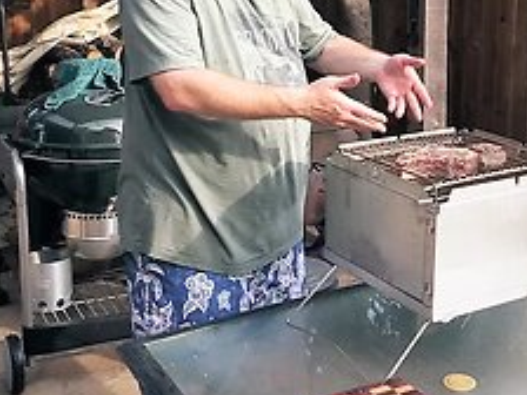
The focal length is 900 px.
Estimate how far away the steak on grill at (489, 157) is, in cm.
155.3
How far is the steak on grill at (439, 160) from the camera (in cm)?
149.7
